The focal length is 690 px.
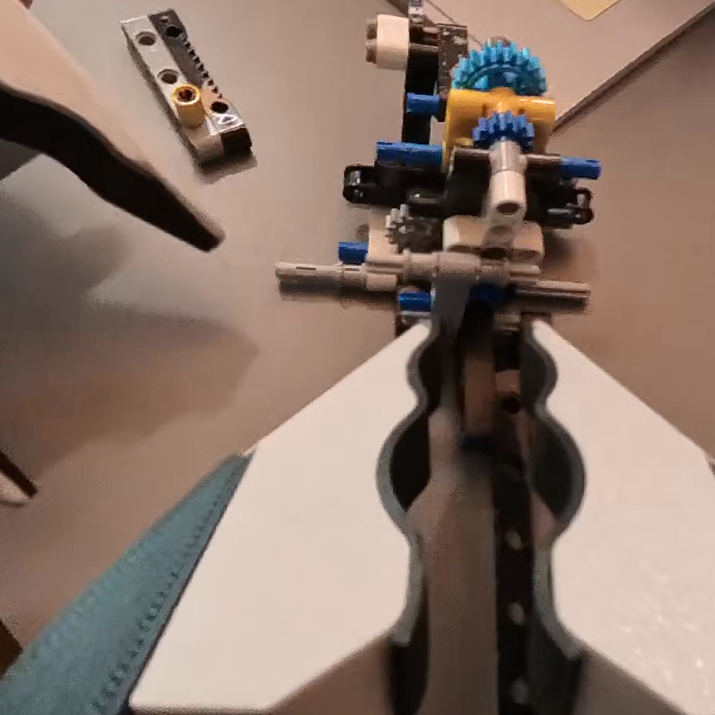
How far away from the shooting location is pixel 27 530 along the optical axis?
0.551 feet

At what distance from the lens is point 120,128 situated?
16.2 centimetres

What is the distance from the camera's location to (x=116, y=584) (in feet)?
0.266

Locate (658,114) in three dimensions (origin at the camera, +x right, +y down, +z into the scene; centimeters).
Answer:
(10.5, -8.4, 22.7)

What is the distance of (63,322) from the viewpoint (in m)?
0.191

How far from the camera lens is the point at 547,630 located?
0.232ft

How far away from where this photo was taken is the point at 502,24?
238 millimetres

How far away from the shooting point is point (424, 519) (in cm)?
16.7

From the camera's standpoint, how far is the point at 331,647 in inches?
2.73

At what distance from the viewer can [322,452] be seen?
97mm

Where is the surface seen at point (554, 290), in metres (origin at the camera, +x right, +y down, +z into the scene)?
(0.053, -0.017, 0.174)
